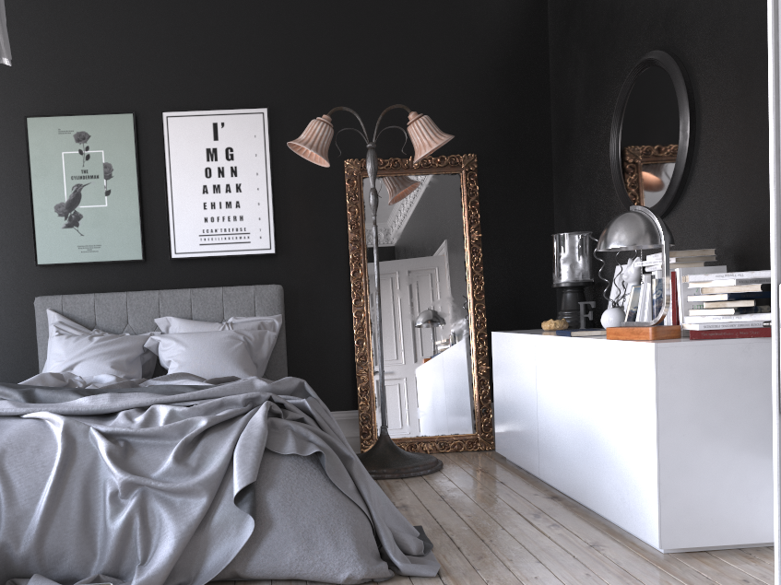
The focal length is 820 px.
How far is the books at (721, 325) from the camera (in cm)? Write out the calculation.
Edge pixels: (683, 326), (770, 324)
Real size ≈ 36.5 cm
Apparent size = √((770 - 683)² + (326 - 324)²) = 87 px
Depth = focal length · real size / apparent size = 820 · 36.5 / 87 = 344.0 cm
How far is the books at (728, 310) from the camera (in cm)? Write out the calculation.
Edge pixels: (688, 313), (770, 309)
Real size ≈ 34.6 cm
Apparent size = √((770 - 688)² + (313 - 309)²) = 82 px
Depth = focal length · real size / apparent size = 820 · 34.6 / 82 = 346.0 cm
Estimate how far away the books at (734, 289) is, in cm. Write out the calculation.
Edge pixels: (701, 290), (769, 287)
Real size ≈ 28.5 cm
Apparent size = √((769 - 701)² + (290 - 287)²) = 68 px
Depth = focal length · real size / apparent size = 820 · 28.5 / 68 = 343.7 cm
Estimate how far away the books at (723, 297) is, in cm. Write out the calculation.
Edge pixels: (687, 299), (770, 294)
Real size ≈ 34.8 cm
Apparent size = √((770 - 687)² + (299 - 294)²) = 83 px
Depth = focal length · real size / apparent size = 820 · 34.8 / 83 = 343.8 cm
